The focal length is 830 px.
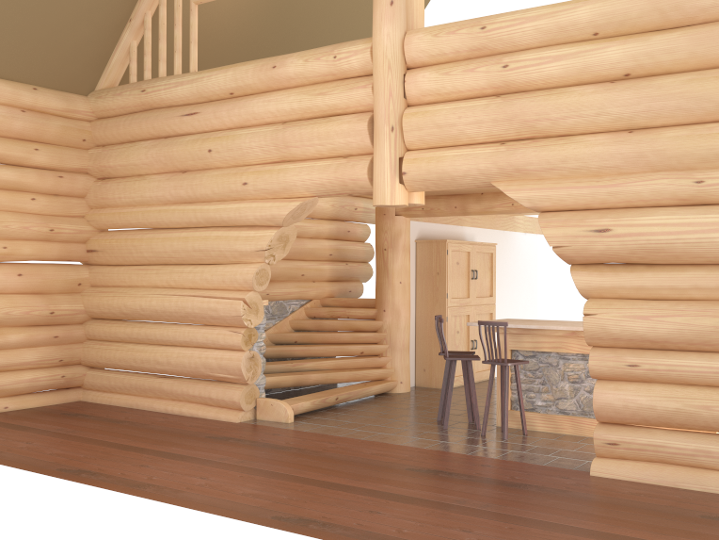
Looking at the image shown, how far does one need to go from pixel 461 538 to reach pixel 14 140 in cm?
835

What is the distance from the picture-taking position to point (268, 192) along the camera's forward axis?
10.1 meters

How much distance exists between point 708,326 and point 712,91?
6.62 feet

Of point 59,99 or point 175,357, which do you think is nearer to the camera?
point 175,357

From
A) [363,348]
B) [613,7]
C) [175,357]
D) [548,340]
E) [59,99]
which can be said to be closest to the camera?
[613,7]

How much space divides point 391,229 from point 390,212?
10.4 inches

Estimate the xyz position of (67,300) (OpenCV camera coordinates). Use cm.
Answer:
(-414, 43, 1184)

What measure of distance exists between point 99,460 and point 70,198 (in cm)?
493

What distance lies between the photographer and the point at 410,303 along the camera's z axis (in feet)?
44.8

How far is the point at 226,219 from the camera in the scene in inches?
415

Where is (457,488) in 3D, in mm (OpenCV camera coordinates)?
(850, 1887, 7188)

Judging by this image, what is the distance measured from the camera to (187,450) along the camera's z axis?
28.6 ft

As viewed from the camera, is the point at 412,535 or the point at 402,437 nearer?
the point at 412,535

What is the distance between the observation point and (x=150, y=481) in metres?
7.41

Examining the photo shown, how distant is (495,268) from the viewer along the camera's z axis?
14851 mm

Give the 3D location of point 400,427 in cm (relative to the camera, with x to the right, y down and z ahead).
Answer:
(49, 190, 1005)

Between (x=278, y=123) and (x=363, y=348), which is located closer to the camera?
(x=278, y=123)

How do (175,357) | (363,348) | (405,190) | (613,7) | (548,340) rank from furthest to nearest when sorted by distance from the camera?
1. (363,348)
2. (175,357)
3. (548,340)
4. (405,190)
5. (613,7)

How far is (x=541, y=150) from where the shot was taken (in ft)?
26.6

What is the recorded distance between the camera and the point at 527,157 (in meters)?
8.16

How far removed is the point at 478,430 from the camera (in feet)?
32.5

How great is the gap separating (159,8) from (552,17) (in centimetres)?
585

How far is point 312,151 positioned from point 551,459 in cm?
435
